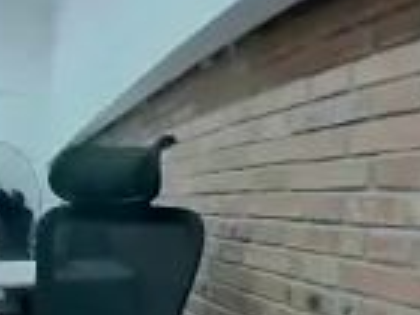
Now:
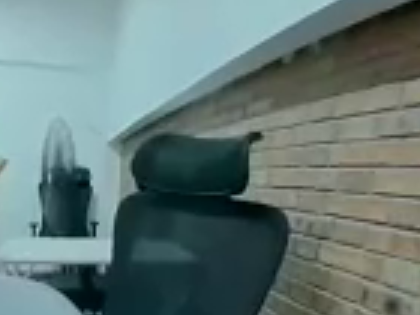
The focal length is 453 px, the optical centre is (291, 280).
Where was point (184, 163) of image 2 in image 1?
[97, 172]
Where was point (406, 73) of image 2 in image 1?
[313, 67]
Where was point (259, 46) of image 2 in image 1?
[175, 53]
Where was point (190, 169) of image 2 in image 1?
[103, 177]
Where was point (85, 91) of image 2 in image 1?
[21, 114]
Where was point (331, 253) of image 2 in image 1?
[254, 255]
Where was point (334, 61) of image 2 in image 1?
[248, 63]
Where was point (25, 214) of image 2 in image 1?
out of view
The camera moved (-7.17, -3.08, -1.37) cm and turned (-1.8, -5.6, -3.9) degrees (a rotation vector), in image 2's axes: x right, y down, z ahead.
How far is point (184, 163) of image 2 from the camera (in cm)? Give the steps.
Match in image 1: (97, 172)
Lens distortion: too large to triangulate
Depth ≈ 97.8 cm
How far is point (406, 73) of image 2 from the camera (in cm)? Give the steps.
Match in image 1: (313, 67)
Lens distortion: too large to triangulate
Depth ≈ 83.9 cm
